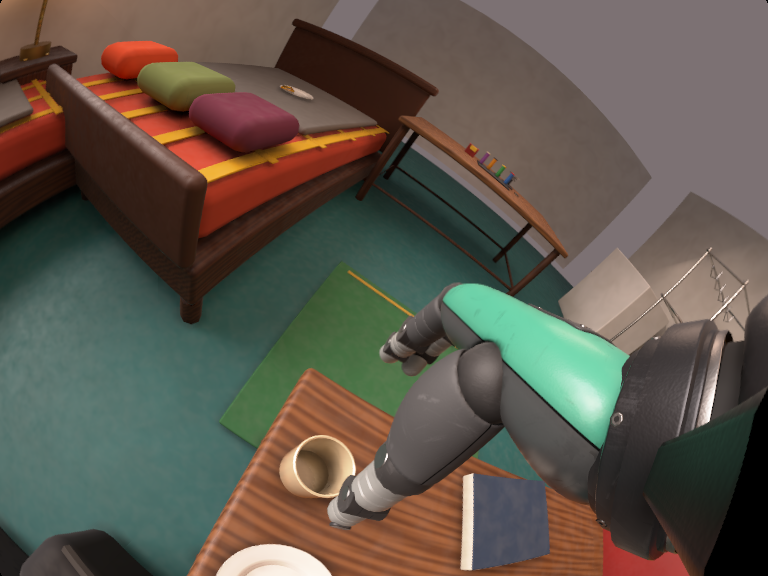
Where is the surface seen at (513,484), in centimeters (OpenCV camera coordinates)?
(31.0, 47.0, 53.0)

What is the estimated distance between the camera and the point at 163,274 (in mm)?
796

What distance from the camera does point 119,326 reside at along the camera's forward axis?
723mm

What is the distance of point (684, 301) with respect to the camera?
241.5cm

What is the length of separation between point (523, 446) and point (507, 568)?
28.00 inches

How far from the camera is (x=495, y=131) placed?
193.82 inches

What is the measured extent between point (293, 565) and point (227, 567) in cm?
9.6

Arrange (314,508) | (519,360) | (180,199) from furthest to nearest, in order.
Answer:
(180,199) → (314,508) → (519,360)

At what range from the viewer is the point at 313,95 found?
181.3 cm

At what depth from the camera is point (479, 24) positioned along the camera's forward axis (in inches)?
146.70

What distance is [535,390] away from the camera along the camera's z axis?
0.068 metres

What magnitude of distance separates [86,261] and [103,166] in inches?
17.63

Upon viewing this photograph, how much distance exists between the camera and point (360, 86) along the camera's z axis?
221.7cm

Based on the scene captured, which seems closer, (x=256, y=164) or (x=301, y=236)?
(x=256, y=164)

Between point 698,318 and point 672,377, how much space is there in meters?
4.499

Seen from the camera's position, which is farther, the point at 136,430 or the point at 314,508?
the point at 136,430

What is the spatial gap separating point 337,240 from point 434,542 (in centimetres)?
163.4

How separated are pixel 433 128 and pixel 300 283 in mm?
1915

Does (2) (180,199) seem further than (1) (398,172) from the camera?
No

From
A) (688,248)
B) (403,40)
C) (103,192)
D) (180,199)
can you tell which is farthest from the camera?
(403,40)

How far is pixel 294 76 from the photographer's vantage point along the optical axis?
206.9 cm

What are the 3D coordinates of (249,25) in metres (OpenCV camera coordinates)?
(-1.606, -3.135, 2.149)

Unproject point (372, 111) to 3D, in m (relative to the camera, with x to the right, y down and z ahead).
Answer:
(-0.107, -1.640, 2.333)
